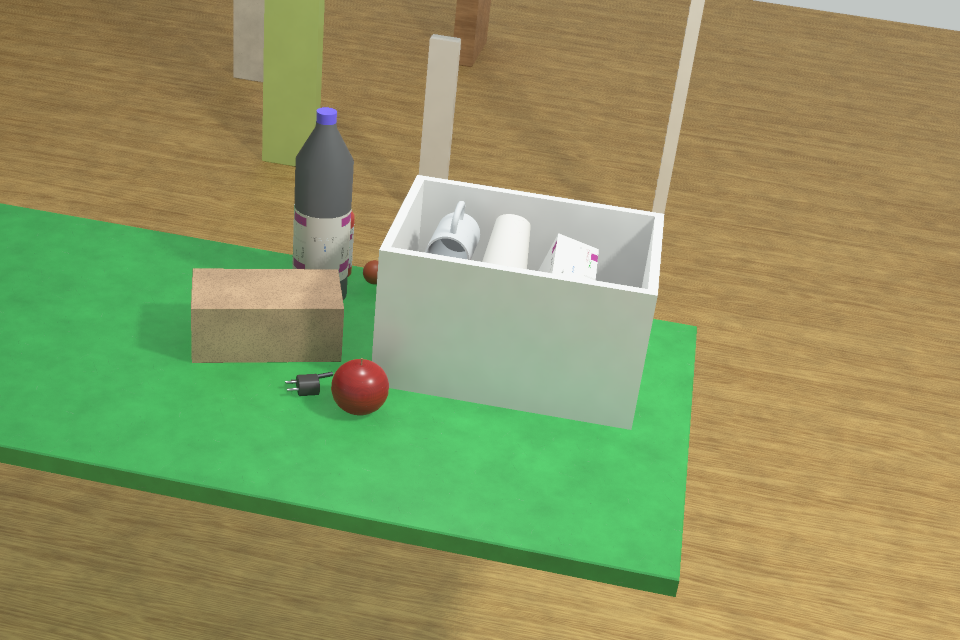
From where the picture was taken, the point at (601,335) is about 175 cm away.
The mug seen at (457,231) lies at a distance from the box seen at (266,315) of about 30 cm.
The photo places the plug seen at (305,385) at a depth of 180 cm.
